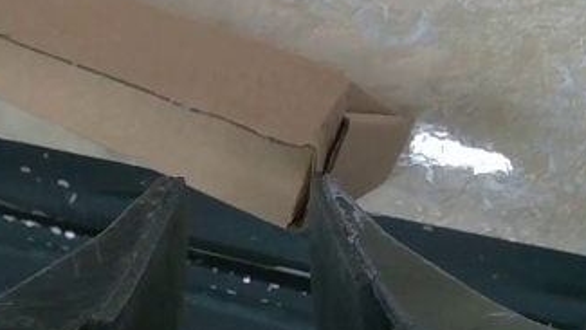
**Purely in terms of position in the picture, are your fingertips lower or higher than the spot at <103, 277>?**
higher

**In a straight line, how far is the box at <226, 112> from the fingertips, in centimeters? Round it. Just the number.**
3

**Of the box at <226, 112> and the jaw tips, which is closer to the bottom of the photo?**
the jaw tips

